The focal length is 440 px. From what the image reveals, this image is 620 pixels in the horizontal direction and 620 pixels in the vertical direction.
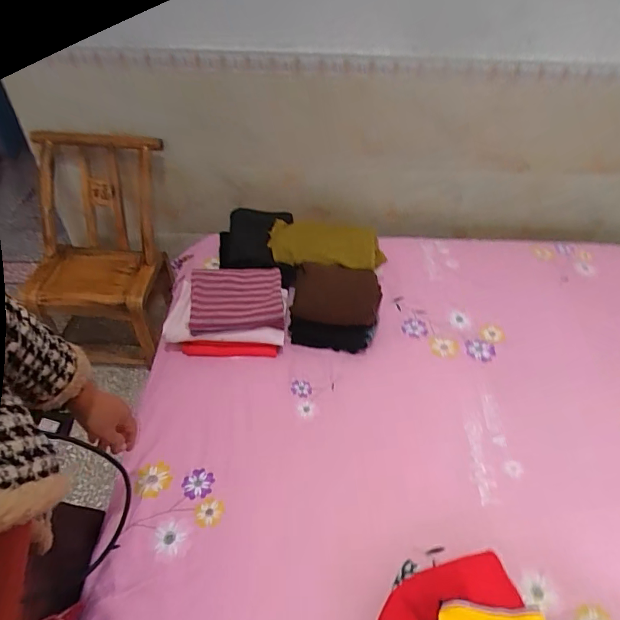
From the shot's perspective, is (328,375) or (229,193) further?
(229,193)

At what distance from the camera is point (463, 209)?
161.8 centimetres

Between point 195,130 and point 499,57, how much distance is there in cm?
86.7

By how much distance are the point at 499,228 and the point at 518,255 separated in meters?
0.426

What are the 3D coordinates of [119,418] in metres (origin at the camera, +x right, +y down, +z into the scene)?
(-0.276, 0.158, 0.642)

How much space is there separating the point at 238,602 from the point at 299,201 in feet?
3.888

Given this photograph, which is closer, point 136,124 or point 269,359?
point 269,359

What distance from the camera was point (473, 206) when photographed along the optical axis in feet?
5.280

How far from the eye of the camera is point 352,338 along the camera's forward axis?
3.359 ft

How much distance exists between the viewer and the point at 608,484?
81.3cm

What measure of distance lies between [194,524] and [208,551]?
0.051m

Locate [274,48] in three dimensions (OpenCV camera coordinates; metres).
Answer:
(-0.080, -0.598, 1.012)

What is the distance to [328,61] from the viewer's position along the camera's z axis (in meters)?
1.112

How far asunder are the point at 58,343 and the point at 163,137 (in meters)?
1.051

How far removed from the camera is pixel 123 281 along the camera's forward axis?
1418 mm

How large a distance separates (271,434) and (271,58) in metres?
0.891

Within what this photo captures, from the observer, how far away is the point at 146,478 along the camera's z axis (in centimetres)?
80.6

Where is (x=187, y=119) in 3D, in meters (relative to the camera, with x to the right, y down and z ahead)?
(-0.357, -0.555, 1.290)

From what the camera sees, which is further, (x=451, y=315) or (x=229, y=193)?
(x=229, y=193)

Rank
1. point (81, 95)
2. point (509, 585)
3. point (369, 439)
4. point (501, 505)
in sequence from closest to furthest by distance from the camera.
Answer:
point (509, 585)
point (501, 505)
point (369, 439)
point (81, 95)

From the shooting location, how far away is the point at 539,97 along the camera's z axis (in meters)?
1.342

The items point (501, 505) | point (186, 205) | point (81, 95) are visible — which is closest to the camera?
point (501, 505)

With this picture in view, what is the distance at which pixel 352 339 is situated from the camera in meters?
1.025
